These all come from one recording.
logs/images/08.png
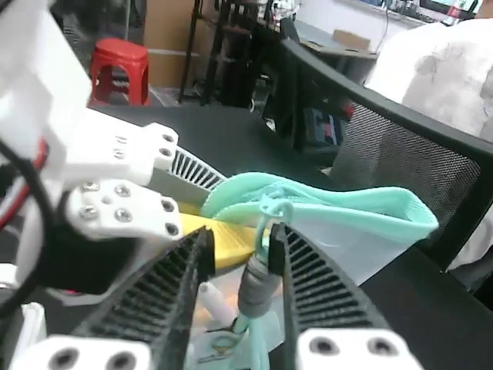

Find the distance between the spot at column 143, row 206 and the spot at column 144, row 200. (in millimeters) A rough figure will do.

4 millimetres.

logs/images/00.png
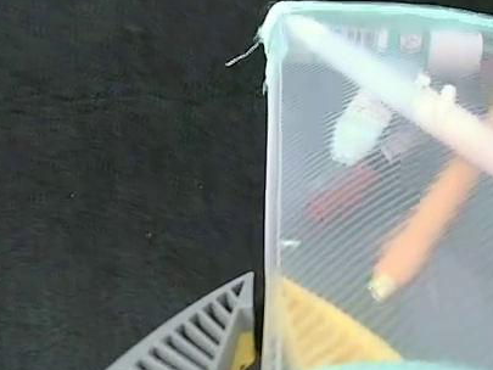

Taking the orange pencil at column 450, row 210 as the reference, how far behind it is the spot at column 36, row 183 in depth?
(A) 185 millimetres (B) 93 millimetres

B

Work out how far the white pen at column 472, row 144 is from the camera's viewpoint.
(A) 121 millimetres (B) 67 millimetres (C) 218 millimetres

C

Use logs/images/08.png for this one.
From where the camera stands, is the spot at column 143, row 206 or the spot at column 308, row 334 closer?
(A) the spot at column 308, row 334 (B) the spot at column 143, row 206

A

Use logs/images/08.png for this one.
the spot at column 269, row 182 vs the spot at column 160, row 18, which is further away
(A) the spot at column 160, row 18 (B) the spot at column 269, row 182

A

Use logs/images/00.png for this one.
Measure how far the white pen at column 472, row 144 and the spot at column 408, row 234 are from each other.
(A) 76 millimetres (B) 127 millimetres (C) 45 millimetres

C

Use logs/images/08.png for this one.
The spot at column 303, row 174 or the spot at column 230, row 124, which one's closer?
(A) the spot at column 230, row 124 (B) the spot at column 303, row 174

B

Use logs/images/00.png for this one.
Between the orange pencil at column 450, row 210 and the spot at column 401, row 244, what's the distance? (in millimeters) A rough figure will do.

24 millimetres.

